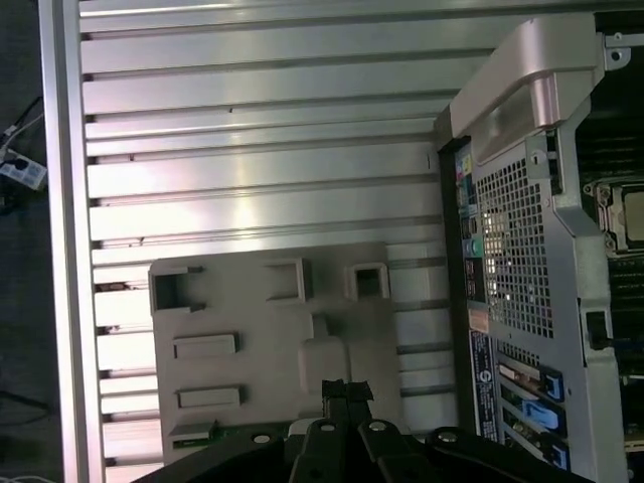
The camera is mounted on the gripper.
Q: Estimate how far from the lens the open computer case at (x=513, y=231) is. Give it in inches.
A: Around 10.5 in.
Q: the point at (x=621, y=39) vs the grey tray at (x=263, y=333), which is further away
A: The farther one is the grey tray at (x=263, y=333).
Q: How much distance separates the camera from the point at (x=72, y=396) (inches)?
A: Depth: 14.2 in.
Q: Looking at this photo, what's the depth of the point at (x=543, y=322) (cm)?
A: 23.9 cm, roughly.
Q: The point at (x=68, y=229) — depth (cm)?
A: It's roughly 36.9 cm from the lens.
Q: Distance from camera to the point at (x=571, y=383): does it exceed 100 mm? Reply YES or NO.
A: YES.
